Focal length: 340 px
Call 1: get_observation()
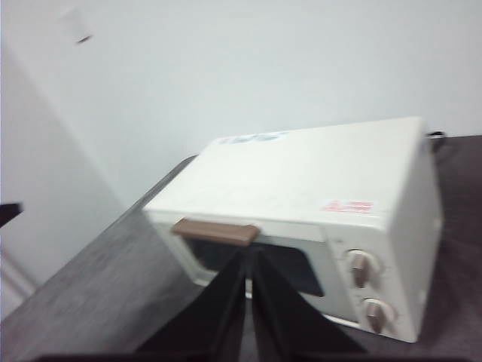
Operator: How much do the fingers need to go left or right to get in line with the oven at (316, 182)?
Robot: Right by 80 millimeters.
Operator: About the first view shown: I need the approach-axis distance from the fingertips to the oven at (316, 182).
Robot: Approximately 260 millimeters.
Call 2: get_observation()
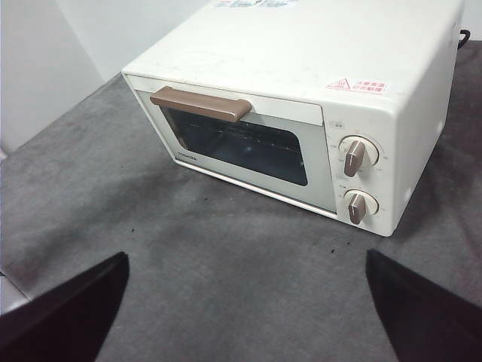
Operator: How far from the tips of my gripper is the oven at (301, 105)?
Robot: Approximately 217 millimeters.
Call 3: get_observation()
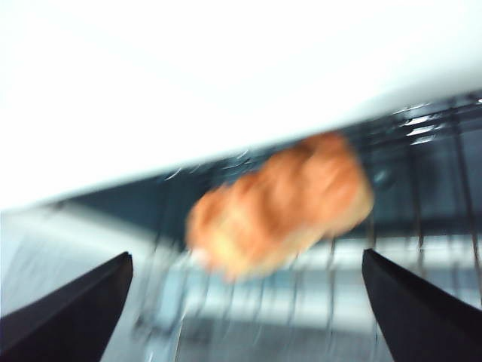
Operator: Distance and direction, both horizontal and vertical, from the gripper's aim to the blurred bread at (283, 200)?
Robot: Right by 16 millimeters / up by 5 millimeters.
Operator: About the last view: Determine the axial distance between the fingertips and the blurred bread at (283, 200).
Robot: Approximately 41 millimeters.
